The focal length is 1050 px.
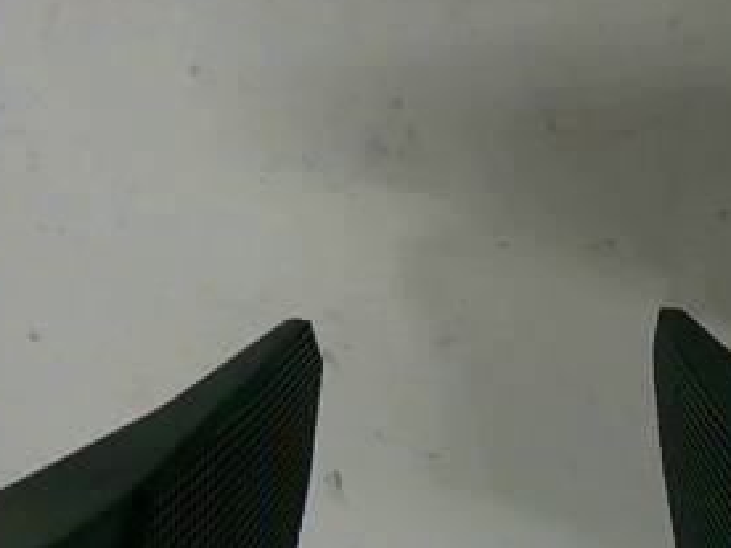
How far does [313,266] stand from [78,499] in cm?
10.6

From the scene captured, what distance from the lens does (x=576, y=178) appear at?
151 mm

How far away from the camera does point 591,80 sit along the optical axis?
0.141 meters

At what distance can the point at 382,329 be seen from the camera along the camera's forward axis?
0.192m

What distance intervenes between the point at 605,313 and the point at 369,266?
1.76 inches

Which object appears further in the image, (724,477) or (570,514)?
(570,514)

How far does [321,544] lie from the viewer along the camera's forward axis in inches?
9.52

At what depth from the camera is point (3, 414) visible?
11.55 inches

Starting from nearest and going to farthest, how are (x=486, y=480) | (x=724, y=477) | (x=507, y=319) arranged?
(x=724, y=477) < (x=507, y=319) < (x=486, y=480)

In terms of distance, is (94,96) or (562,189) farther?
(94,96)

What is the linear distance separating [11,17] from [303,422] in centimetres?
10.8

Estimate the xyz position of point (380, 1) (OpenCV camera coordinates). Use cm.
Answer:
(0.2, -4.1, 15.4)

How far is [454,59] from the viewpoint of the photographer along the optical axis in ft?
0.498

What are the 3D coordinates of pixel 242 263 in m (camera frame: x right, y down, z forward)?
(-0.023, -0.002, 0.204)

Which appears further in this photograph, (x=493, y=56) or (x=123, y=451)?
(x=493, y=56)

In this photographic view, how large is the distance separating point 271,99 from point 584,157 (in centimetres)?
5.7

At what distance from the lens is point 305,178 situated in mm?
183

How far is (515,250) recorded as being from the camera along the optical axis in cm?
16.5

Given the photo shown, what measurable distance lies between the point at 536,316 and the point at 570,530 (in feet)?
0.155

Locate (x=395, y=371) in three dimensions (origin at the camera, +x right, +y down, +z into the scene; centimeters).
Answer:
(0.6, 1.8, 19.6)

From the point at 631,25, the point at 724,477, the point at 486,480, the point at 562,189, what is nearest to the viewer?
the point at 724,477

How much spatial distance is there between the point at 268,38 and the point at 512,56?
0.044 metres

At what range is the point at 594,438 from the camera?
0.176m
